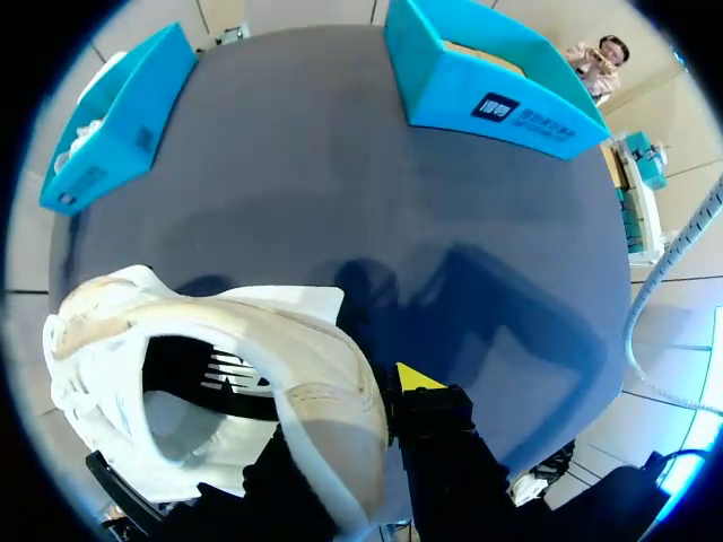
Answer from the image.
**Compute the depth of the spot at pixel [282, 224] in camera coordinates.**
9.8 inches.

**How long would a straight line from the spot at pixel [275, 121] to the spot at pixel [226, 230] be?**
6.4 inches.

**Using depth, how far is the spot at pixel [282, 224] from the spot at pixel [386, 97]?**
9.5 inches.

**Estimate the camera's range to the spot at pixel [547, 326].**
12.1 inches.

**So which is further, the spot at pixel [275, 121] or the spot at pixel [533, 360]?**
The spot at pixel [533, 360].

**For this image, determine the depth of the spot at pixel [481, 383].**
11.1 inches.

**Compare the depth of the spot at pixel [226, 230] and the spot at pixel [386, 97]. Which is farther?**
The spot at pixel [386, 97].

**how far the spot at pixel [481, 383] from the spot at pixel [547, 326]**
5.8 inches.

